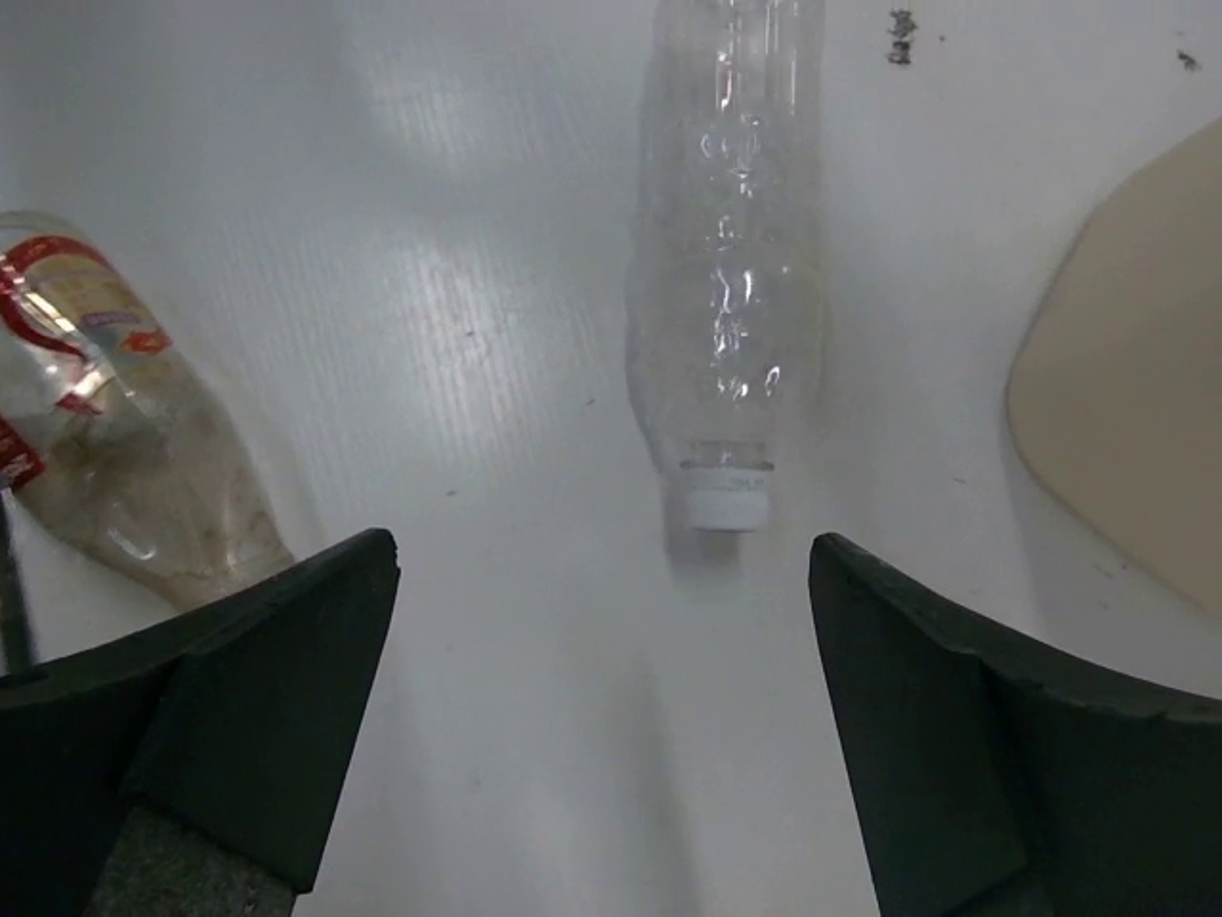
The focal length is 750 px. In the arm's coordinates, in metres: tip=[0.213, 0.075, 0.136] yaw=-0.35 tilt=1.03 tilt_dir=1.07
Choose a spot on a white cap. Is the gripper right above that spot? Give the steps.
White cap: pixel (722, 497)
Going straight down, the gripper lands at: (526, 554)
Error right in the picture ≈ 0.066 m
Error up in the picture ≈ 0.020 m
Picture right, in the arm's axes = (cos(yaw), sin(yaw)) = (cos(-0.35), sin(-0.35)) = (0.939, -0.343)
Picture up, in the arm's axes = (-sin(yaw), cos(yaw)) = (0.343, 0.939)
Move = error right * picture right + error up * picture up = 0.066 * (0.939, -0.343) + 0.020 * (0.343, 0.939) = (0.069, -0.004) m
Target = tip + move = (0.213, 0.075) + (0.069, -0.004) = (0.282, 0.071) m
Distance to move = sqrt(0.069^2 + (-0.004)^2) = 0.069 m
Lined up (within 0.02 m)? 0.069 >= 0.02, so no
